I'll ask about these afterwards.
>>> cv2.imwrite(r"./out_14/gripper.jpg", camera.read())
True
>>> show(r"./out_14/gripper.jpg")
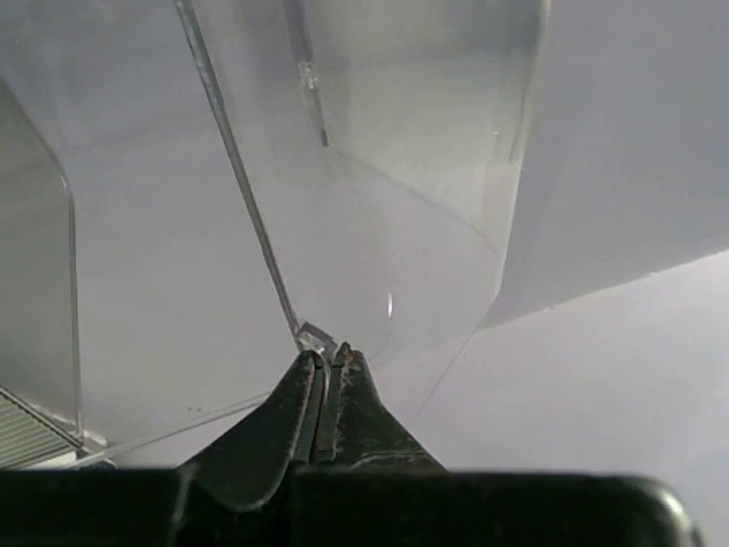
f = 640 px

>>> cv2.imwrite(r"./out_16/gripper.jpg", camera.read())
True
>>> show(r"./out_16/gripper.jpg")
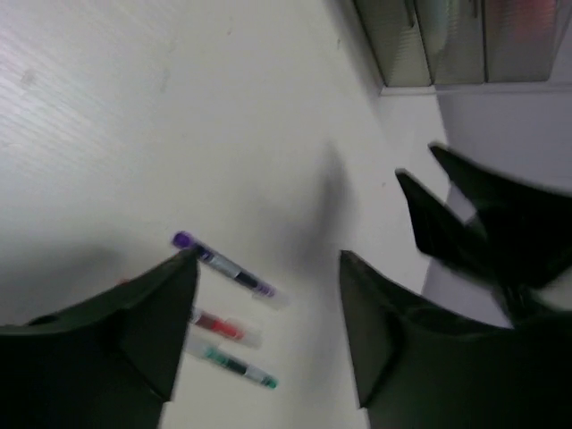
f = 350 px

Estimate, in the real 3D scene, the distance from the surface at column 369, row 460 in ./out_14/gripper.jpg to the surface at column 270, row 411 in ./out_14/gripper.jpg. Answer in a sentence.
The distance is about 0.025 meters.
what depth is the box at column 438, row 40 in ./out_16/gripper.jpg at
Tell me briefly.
0.314 meters from the camera.
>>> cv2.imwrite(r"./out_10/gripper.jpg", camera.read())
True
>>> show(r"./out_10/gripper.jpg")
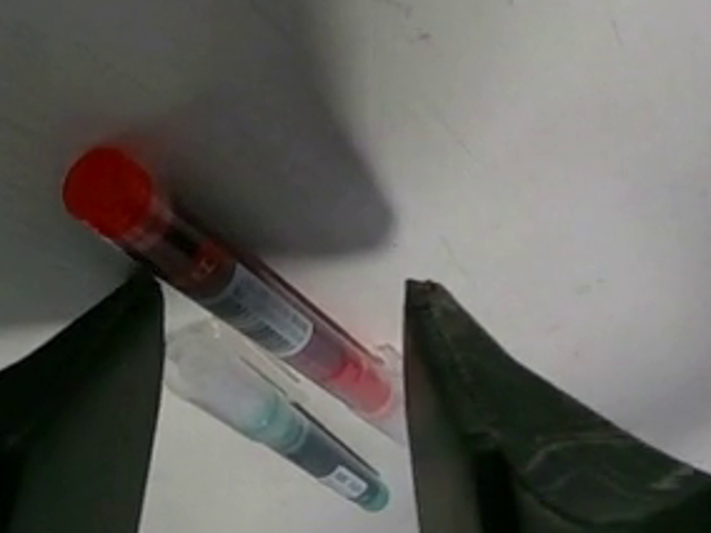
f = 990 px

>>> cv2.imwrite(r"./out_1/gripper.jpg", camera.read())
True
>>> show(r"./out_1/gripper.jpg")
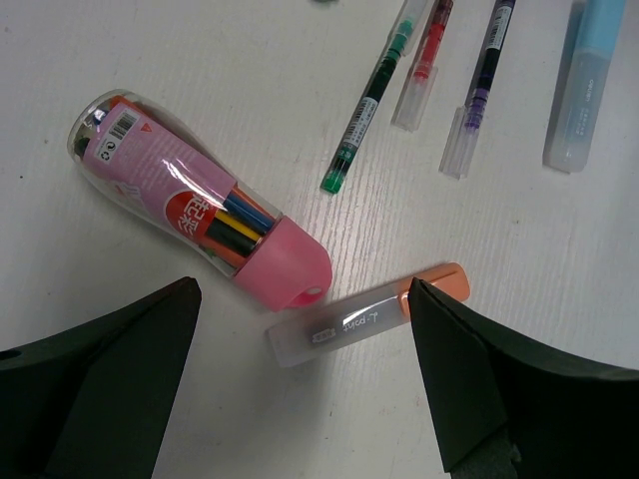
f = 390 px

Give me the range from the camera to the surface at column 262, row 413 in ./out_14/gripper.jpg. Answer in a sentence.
The surface at column 262, row 413 in ./out_14/gripper.jpg sits about 0.101 meters away.
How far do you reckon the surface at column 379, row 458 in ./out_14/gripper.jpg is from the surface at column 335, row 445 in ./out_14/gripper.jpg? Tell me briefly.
~0.008 meters
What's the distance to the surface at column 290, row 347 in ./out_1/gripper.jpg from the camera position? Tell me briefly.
0.211 meters from the camera.
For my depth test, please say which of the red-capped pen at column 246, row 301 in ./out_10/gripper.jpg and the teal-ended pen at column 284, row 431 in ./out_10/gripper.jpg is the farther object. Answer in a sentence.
That would be the teal-ended pen.
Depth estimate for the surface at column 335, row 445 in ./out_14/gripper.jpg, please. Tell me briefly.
Close to 0.087 meters.
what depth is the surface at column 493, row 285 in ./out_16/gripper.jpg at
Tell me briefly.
Around 0.238 meters.
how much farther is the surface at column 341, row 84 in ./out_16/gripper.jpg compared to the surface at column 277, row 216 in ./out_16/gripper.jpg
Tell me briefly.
Looks like 0.047 meters.
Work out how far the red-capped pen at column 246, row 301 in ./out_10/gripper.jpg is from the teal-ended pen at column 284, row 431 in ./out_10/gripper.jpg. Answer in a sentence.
They're about 0.066 meters apart.
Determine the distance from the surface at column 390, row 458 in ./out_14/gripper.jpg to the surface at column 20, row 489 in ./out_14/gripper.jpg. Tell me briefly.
Roughly 0.055 meters.
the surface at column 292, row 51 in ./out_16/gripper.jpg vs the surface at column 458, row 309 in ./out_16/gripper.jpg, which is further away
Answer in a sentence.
It's the surface at column 458, row 309 in ./out_16/gripper.jpg.
